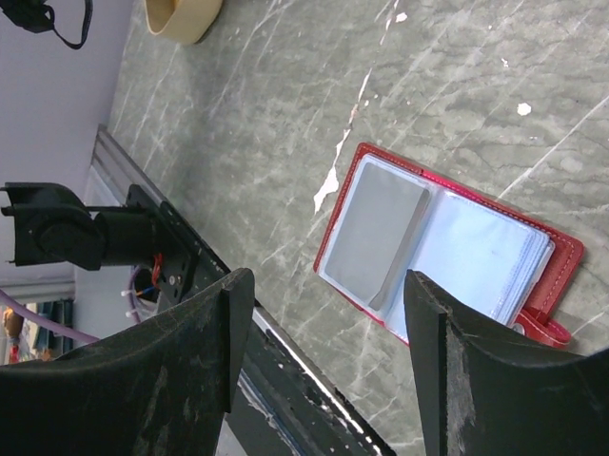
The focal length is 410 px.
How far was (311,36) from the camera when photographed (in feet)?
1.11

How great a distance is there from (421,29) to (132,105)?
0.48 metres

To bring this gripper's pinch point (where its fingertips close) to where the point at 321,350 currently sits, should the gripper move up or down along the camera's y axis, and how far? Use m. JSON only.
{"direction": "down", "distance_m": 0.076}

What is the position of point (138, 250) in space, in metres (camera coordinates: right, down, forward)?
(-0.187, 0.025, 0.488)

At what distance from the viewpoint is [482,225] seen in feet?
0.70

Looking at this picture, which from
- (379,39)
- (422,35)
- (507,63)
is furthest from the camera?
(379,39)

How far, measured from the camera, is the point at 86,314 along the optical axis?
2.382 feet

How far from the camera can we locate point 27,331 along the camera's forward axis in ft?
2.90

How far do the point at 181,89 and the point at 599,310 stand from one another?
0.48 metres

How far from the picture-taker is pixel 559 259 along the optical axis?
0.19m

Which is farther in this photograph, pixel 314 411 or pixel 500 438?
pixel 314 411

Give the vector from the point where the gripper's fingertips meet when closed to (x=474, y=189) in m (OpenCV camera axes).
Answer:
(0.089, -0.040, 0.080)

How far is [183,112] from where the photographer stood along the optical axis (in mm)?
500

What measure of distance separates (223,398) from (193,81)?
0.44m

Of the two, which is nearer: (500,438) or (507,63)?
(500,438)

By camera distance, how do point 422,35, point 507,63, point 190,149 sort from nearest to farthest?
point 507,63, point 422,35, point 190,149

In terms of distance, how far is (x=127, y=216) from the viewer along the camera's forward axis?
494 mm

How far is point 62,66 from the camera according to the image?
2.101ft

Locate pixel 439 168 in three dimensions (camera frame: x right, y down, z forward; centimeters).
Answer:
(8.3, -3.7, 24.6)

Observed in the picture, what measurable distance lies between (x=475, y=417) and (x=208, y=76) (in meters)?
0.46

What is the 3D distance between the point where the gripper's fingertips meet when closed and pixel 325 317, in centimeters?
17.3

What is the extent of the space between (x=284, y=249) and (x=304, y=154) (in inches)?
3.20

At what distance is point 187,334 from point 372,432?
23.1 cm

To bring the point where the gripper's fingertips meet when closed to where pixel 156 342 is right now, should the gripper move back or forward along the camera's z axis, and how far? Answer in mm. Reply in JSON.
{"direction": "back", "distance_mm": 64}

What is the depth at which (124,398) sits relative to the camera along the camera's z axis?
0.07m

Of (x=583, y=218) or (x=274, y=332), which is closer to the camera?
(x=583, y=218)

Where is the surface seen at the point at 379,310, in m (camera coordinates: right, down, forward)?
(0.049, 0.053, 0.264)
